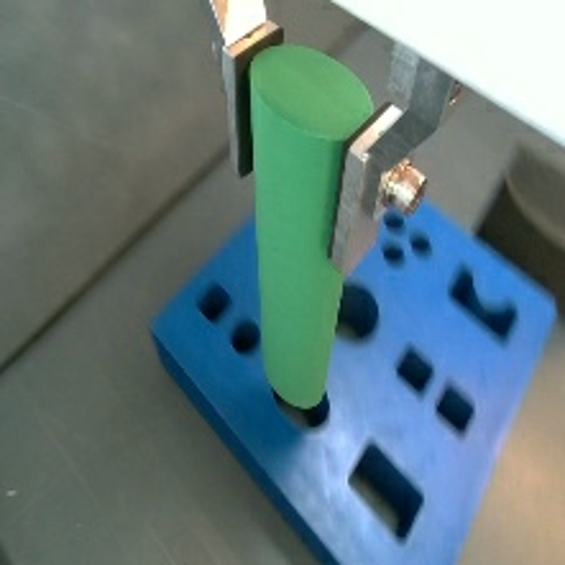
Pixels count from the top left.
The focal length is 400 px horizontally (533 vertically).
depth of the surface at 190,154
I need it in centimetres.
~41.6 centimetres
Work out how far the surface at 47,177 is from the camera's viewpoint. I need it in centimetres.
~33.1 centimetres
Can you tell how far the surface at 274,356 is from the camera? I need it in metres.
~0.211 metres
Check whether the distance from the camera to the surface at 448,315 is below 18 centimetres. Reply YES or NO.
NO
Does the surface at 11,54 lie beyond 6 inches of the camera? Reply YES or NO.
YES
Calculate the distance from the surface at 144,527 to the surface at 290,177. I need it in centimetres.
~23.5 centimetres
